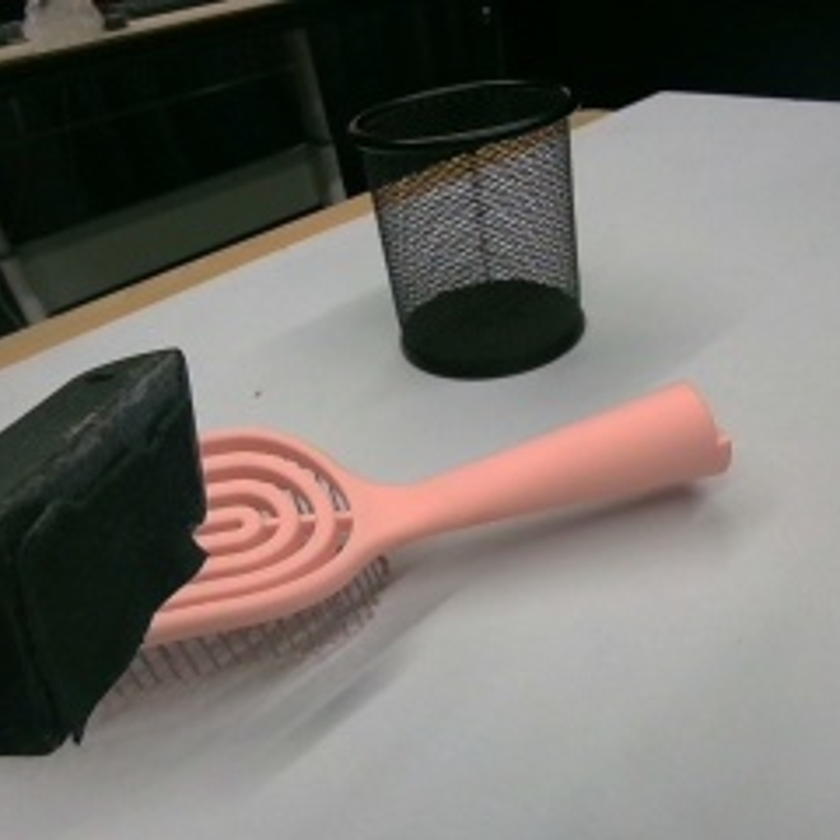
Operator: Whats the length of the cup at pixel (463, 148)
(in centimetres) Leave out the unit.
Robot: 12.8
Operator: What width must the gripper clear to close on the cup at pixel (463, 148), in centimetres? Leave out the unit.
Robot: 7.5
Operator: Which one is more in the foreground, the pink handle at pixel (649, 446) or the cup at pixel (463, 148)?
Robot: pink handle
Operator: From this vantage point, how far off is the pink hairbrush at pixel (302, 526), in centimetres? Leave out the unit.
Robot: 20.7
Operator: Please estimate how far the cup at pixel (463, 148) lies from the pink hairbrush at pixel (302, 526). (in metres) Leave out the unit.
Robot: 0.141
